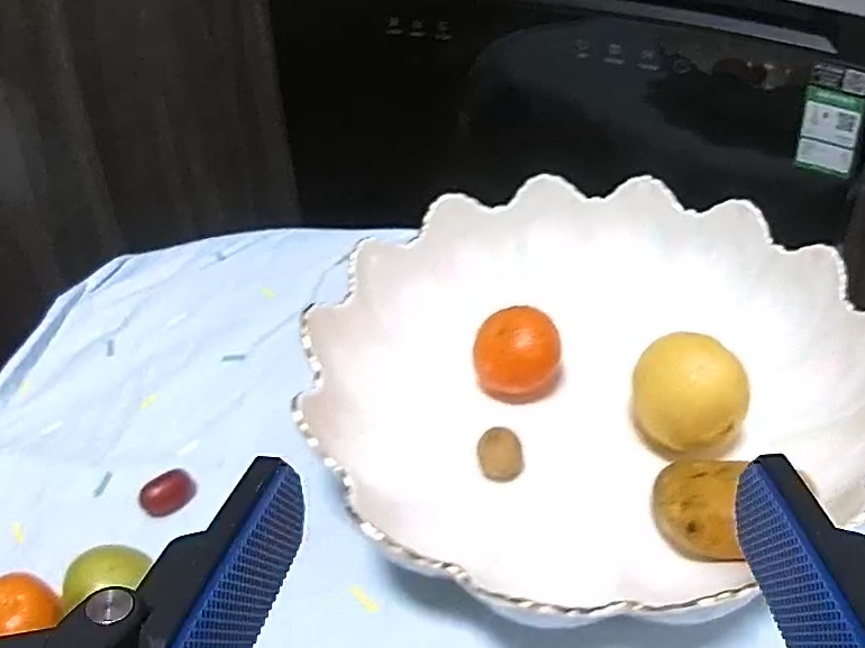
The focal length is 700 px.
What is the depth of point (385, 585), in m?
0.28
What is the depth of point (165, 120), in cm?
64.0
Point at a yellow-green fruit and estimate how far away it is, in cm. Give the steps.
Position in the image: (691, 393)
Endpoints: (633, 392), (749, 392)
Size in the image = 749 - 633 = 116 px
Physical size ≈ 5.4 cm
Distance from the camera = focal length * physical size / size in the image = 700 * 5.4 / 116 = 32.6 cm
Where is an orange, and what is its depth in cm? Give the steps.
Position in the image: (517, 353)
Endpoints: (517, 306), (517, 398)
Size in the image = 398 - 306 = 92 px
Physical size ≈ 4.6 cm
Distance from the camera = focal length * physical size / size in the image = 700 * 4.6 / 92 = 35.0 cm
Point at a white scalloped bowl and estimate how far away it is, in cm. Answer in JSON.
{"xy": [561, 545], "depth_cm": 28.5}
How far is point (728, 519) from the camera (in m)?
0.25
